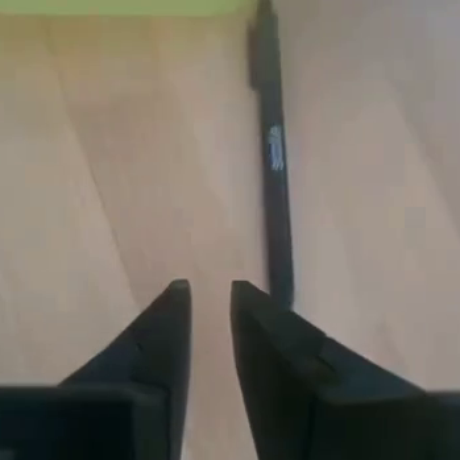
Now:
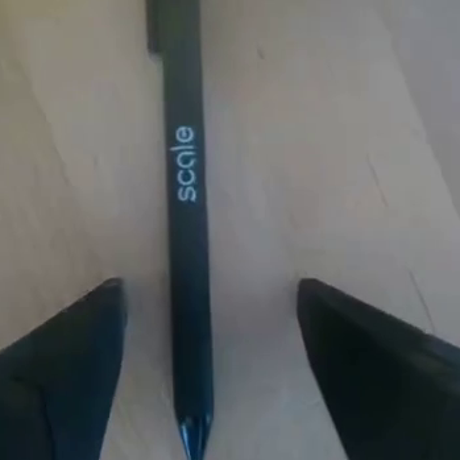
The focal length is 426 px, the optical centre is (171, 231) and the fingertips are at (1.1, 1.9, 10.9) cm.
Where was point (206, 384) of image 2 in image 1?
[294, 282]
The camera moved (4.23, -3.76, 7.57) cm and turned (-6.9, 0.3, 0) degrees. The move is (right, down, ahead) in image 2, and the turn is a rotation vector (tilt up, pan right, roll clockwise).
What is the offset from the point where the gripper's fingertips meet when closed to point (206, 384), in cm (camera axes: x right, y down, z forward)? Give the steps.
Match in image 1: (294, 282)
Lens distortion: small
Corrected for the turn = (294, 282) rotated by (6.9, -0.3, 0) degrees = (291, 230)
Disparity in y = 230 − 384 = -154 px
Pixels from centre = 230 − 231 = -1 px
Depth = (focal length × move down − pixels from centre × move ahead) / disparity = (426 × (-3.76) − (-1) × 7.57) / (-154) = (-1601.76 − (-7.57)) / (-154) = -1594.19 / (-154) = 10.4 cm
Right of the camera = (x − centre x) × depth / focal length = (206 − 171) × 10.4 / 426 = 0.9 cm
Down from the camera = (y − centre y) × depth / focal length = (384 − 231) × 10.4 / 426 = 3.7 cm
Offset = (right, down, depth) − fingertips = (0.9, 3.7, 10.4) − (1.1, 1.9, 10.9) = (-0.2, 1.8, -0.5) cm
Would closing now pinch that exact spot? maybe
